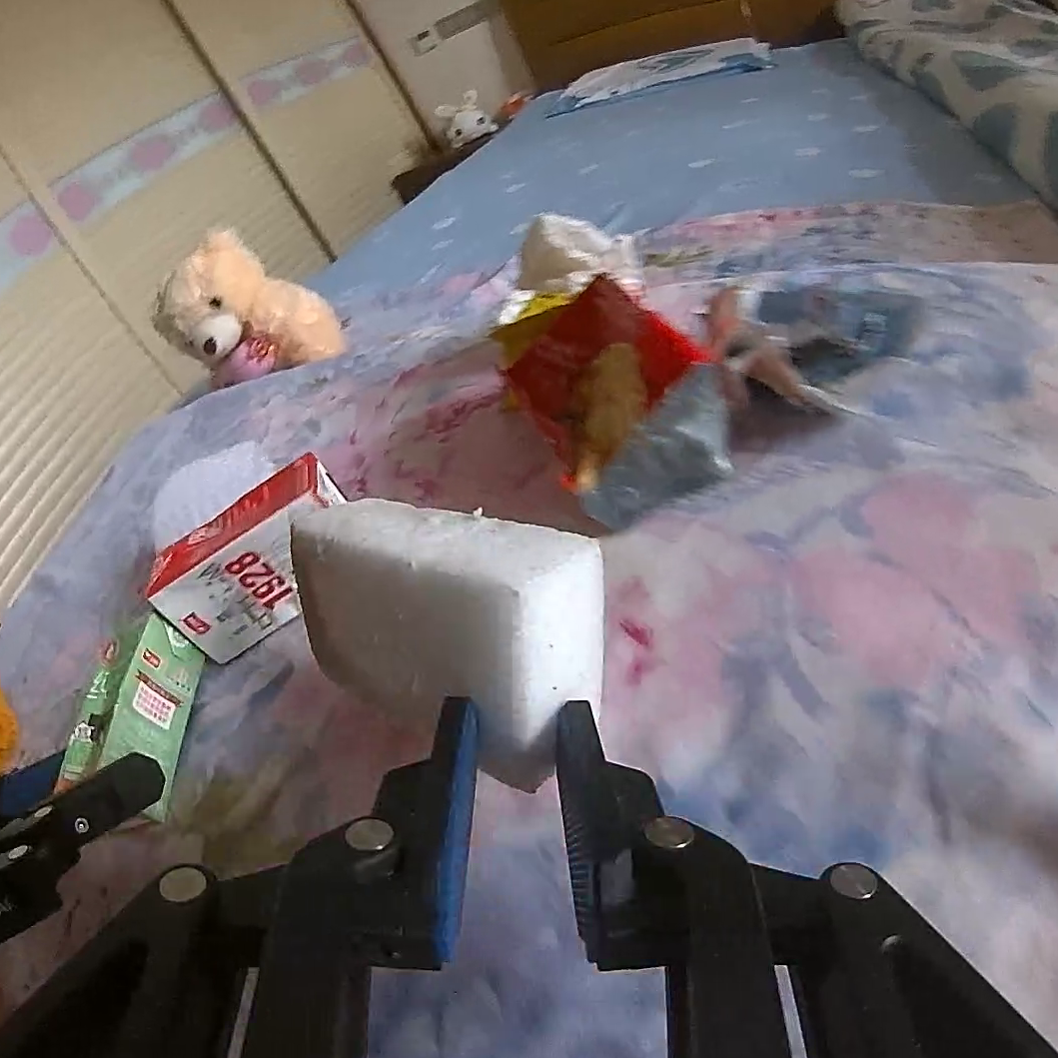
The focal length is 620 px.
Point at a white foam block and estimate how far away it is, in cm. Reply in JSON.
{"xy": [422, 604], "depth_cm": 12.0}
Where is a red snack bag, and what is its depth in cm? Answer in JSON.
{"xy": [604, 316], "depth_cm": 17.9}
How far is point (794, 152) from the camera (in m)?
0.608
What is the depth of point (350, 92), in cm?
179.4
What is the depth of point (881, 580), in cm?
14.0
